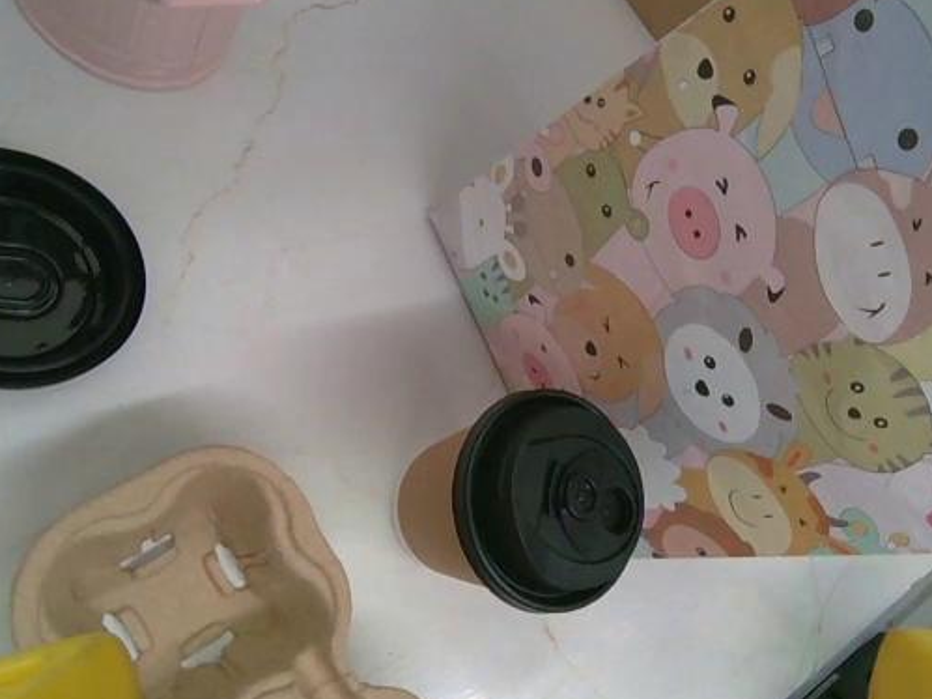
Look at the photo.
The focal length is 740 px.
**Question:** Which way should the camera pan to bring the black lid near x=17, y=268 to the middle of the frame: left or right? Answer in JSON.
**Answer:** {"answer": "left"}

**Question:** If the gripper's lateral error is its position minus the black lid's, with leftward positive in the camera view, is that error positive or negative? Answer in JSON.
**Answer:** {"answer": "negative"}

**Question:** Turning the photo upside down by flipping it top to bottom, on which side would the cartoon-print paper bag near x=794, y=243 appear, left or right? Answer in JSON.
**Answer:** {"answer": "right"}

